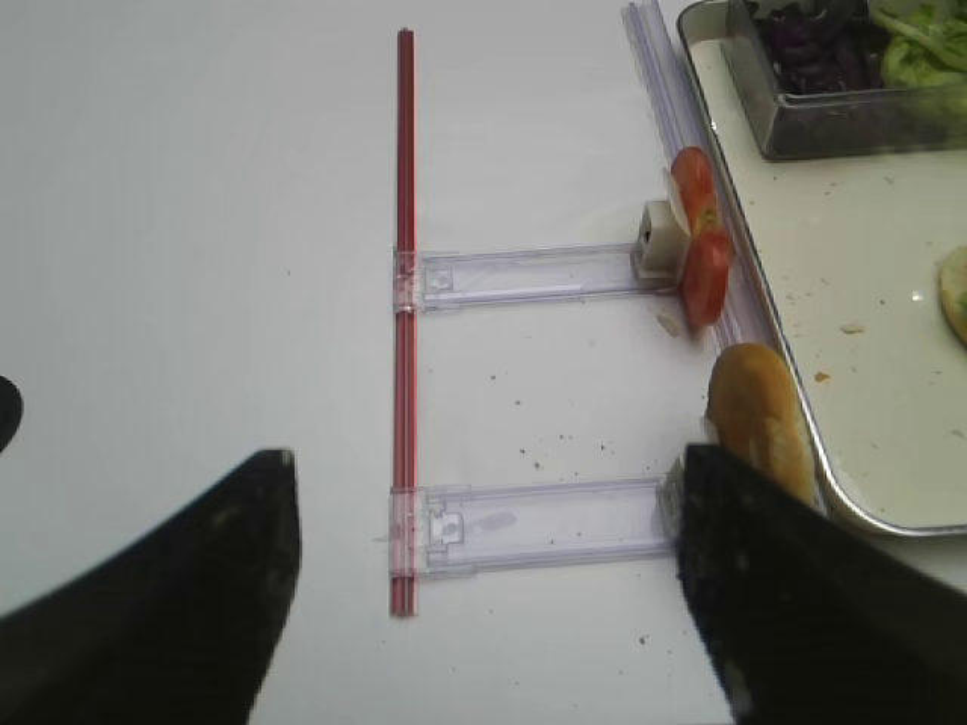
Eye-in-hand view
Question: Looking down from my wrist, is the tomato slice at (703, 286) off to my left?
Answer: No

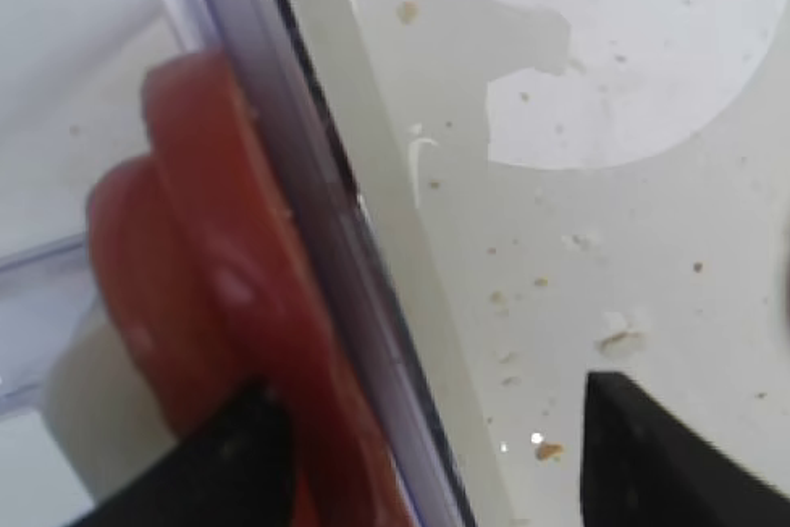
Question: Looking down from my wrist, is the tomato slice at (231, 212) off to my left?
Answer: Yes

